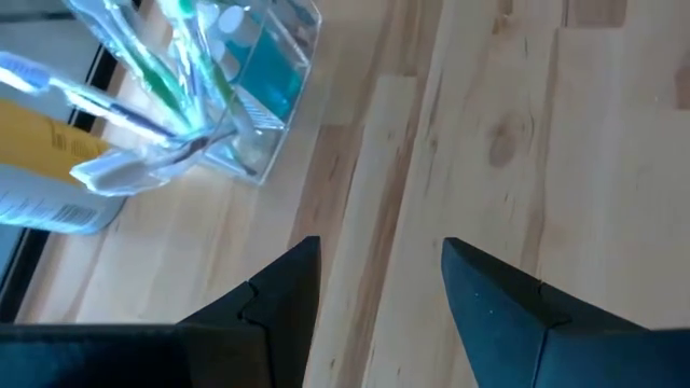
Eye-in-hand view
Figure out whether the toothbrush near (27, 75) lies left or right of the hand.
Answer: Left, judging by the image.
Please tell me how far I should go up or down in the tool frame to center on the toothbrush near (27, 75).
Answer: Shift 53 millimetres up.
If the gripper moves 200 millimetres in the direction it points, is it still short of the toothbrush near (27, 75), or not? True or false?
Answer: false
